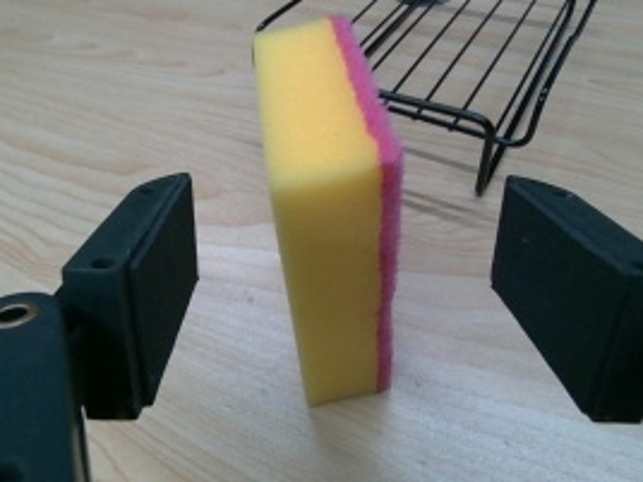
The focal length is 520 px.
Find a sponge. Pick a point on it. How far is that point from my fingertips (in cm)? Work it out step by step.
Where the fingertips would meet: pixel (345, 224), depth ≈ 11.2 cm
Sponge: pixel (332, 145), depth ≈ 11.4 cm
Forward = object depth - fingertip depth = 11.4 - 11.2 = 0.2 cm
Right of the fingertips ≈ -0.3 cm
Down from the fingertips ≈ -1.7 cm
Straight-line distance = √(forward² + right² + down²) = √(0.2² + (-0.3)² + (-1.7)²) = 1.7 cm
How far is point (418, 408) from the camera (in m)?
0.180
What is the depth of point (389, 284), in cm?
13.8
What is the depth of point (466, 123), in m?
0.289
